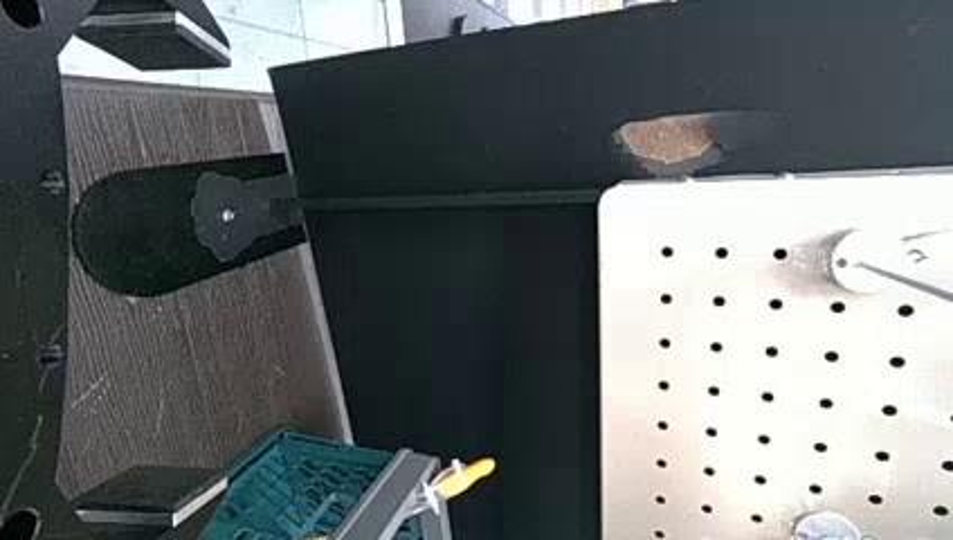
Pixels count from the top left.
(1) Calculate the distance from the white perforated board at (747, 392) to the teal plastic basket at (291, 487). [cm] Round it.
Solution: 32
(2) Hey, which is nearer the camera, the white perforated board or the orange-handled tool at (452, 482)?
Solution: white perforated board
